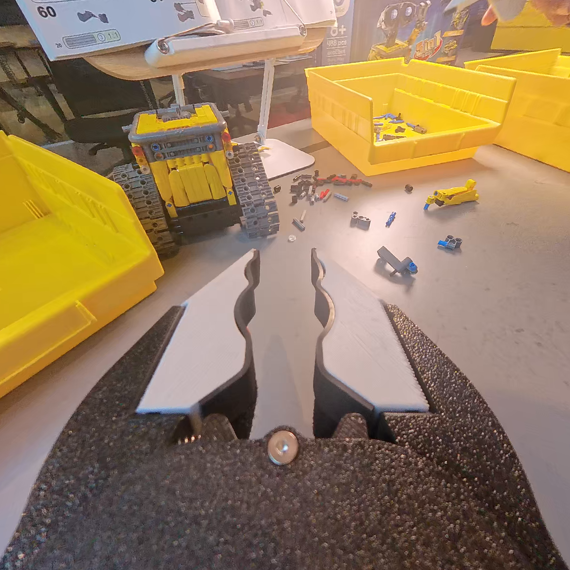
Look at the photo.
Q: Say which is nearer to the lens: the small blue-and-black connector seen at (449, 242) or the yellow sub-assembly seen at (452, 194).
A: the small blue-and-black connector
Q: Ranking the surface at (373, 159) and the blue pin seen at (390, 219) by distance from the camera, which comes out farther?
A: the surface at (373, 159)
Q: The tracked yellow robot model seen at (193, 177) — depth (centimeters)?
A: ~26.4cm
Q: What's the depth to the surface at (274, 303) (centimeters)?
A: ~23.9cm
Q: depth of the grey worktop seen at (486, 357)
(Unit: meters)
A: ~0.189m
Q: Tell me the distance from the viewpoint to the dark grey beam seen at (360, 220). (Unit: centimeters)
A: ~30.9cm
